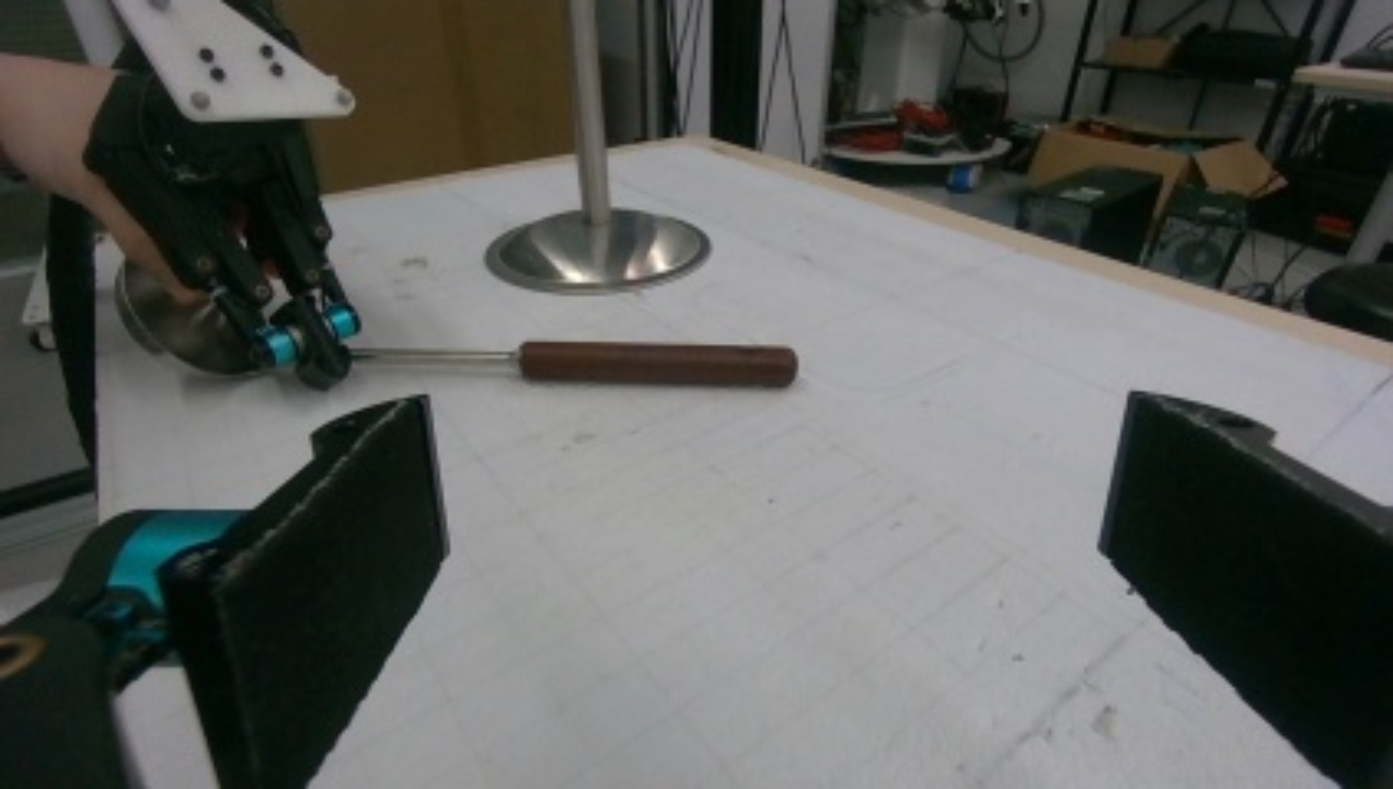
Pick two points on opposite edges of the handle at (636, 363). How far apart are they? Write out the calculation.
Real size ≈ 12.4 cm
Endpoints: (520, 360), (796, 368)
Size in the image = √((796 − 520)² + (368 − 360)²) = 276 px
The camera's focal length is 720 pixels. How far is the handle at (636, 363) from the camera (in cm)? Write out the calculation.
Depth = focal length × real size / size in the image = 720 × 12.4 / 276 = 32.3 cm
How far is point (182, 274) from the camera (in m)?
0.29
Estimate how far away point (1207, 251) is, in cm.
151.8
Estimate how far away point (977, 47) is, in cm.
332.9
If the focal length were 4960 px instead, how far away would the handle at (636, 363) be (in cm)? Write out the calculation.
Depth = focal length × real size / size in the image = 4960 × 12.4 / 276 = 222.8 cm
